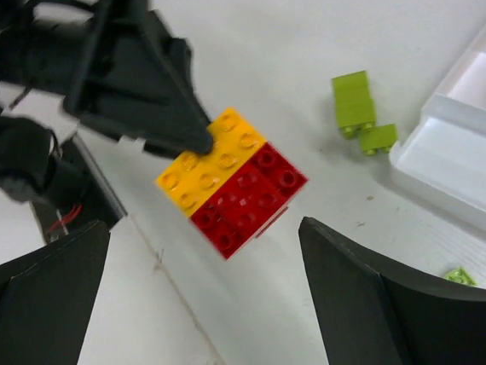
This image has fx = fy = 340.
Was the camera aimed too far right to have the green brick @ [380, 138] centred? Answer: no
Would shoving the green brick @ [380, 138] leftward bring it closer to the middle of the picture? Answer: yes
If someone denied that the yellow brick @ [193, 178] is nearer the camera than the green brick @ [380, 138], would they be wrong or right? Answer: wrong
